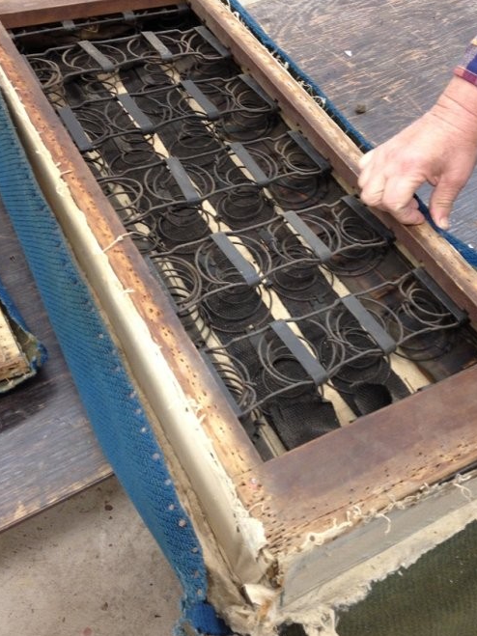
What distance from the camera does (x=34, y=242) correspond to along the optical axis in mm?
1028

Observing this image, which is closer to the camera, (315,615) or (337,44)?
(315,615)

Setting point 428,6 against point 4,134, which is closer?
point 4,134

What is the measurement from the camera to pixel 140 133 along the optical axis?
3.51 feet

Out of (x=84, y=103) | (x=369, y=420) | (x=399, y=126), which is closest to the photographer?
(x=369, y=420)

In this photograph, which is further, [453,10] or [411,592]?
[453,10]

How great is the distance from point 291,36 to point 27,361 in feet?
3.62

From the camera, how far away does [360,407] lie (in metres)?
0.81

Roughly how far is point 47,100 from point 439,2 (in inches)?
47.8

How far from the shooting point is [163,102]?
1.18 metres

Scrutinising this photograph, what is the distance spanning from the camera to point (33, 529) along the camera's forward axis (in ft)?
4.90

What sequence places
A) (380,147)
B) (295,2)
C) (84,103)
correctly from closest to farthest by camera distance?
(380,147), (84,103), (295,2)

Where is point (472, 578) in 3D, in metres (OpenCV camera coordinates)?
(0.37, 0.42, 0.95)

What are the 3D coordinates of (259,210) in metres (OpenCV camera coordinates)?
(0.04, -0.18, 1.04)

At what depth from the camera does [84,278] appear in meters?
0.95

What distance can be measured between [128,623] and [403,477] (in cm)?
97

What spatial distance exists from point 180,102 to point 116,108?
127 millimetres

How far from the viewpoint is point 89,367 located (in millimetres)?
911

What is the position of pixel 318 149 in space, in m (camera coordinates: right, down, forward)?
(0.14, -0.30, 1.06)

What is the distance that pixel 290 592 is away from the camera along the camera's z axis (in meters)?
0.74

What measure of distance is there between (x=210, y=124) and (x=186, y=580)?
0.80 metres

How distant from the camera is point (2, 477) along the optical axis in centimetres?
96

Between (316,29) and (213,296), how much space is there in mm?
1037
